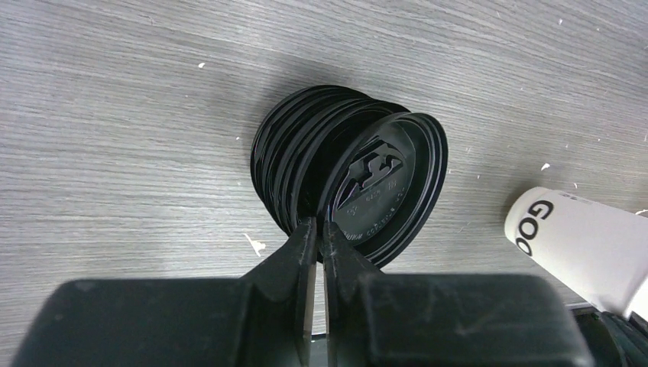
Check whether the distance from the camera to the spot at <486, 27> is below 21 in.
yes
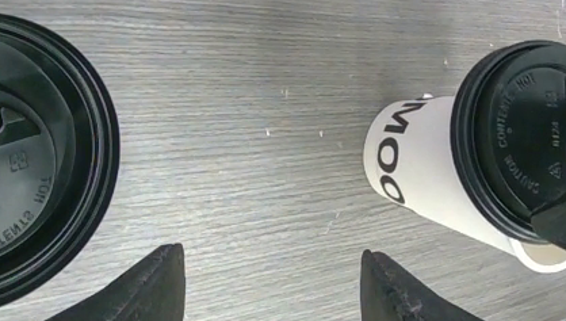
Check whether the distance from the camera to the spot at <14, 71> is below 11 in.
yes
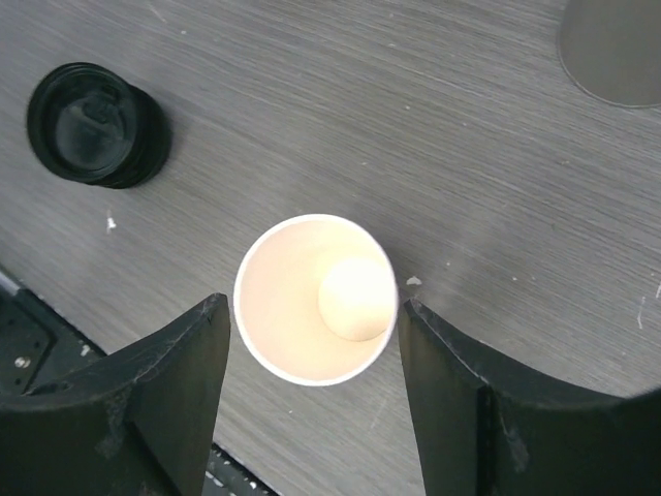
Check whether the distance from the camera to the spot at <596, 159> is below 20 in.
yes
